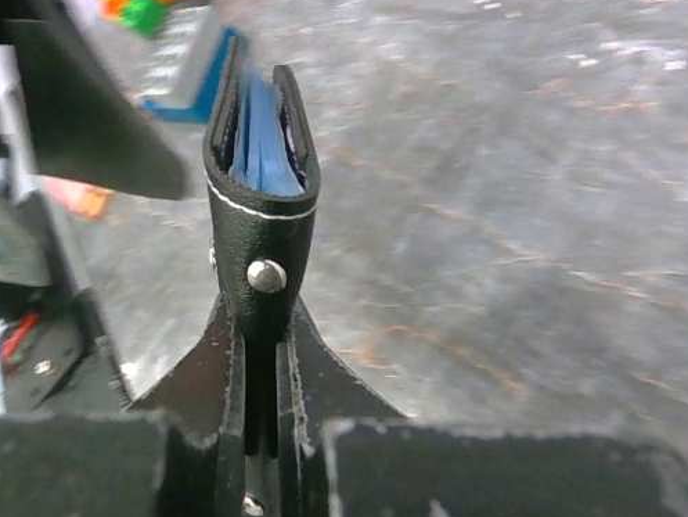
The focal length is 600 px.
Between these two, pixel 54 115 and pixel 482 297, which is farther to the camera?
pixel 482 297

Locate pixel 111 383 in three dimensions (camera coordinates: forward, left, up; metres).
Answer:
(0.366, 0.147, -0.079)

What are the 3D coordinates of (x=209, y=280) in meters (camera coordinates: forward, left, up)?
(0.343, 0.079, -0.013)

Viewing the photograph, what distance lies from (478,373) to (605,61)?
134 millimetres

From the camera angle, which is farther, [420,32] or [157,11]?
[157,11]

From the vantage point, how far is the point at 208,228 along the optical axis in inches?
14.15

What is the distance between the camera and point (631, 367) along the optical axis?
0.213 meters

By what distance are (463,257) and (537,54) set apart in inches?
3.74

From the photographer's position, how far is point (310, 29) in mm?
362

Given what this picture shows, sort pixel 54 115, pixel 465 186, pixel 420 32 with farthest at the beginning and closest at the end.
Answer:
pixel 420 32 > pixel 465 186 > pixel 54 115

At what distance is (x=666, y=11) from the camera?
24.3 centimetres

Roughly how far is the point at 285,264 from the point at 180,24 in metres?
0.328

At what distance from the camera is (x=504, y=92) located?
0.893 feet

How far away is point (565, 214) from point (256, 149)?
0.162 m

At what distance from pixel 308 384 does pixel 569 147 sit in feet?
0.639

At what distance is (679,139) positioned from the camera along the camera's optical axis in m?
0.226

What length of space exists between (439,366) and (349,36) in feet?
0.638

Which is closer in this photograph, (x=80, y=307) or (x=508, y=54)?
(x=508, y=54)

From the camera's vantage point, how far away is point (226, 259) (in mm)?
106

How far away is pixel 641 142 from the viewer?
23.3 cm

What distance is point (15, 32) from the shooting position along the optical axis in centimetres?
19.8

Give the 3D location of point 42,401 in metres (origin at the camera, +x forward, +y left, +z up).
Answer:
(0.394, 0.209, -0.099)

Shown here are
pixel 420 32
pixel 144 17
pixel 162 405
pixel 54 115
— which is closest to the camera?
pixel 162 405
